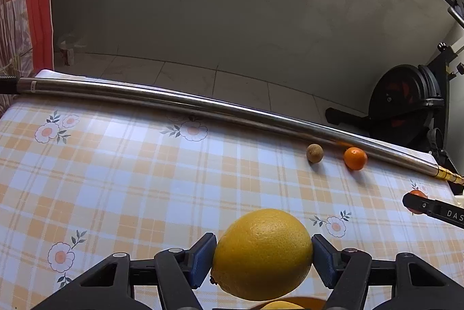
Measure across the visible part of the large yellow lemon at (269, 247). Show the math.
Real span ≈ 5.0 cm
Opposite edges: (237, 297), (291, 215)
Apparent span = sqrt((291 - 237)^2 + (297 - 215)^2) = 98 px
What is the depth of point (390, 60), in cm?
127.2
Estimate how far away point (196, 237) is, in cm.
25.2
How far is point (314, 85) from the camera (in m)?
1.434
